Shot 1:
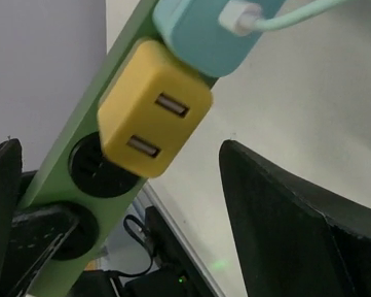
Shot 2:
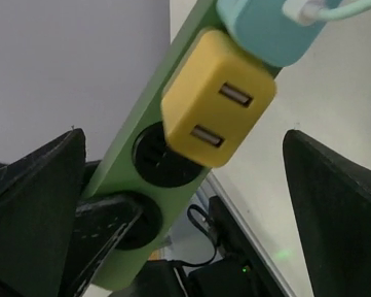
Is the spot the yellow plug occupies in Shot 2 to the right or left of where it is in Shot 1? right
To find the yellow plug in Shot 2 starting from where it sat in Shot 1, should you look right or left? right
